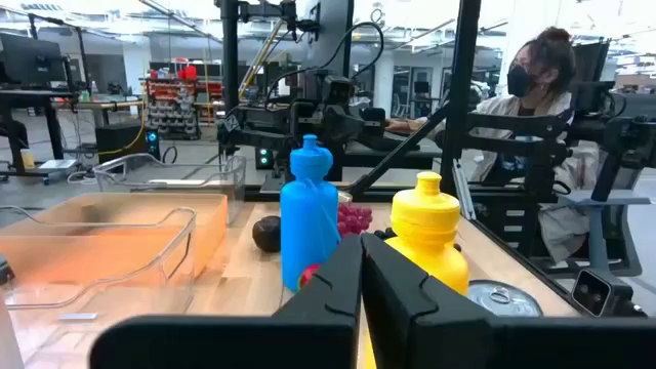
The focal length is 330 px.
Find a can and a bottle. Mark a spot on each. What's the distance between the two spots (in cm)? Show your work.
Can: at (495, 295), depth ~ 38.2 cm
Bottle: at (309, 195), depth ~ 38.4 cm
Offset across the image ~ 24.6 cm
Depth offset = 38.4 - 38.2 = 0.2 cm
Distance = sqrt(offset across the image**2 + depth offset**2) = sqrt(24.6**2 + 0.2**2) = 24.6 cm
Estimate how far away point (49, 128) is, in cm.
427.4
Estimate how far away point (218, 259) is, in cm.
50.5
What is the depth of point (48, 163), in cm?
431.0
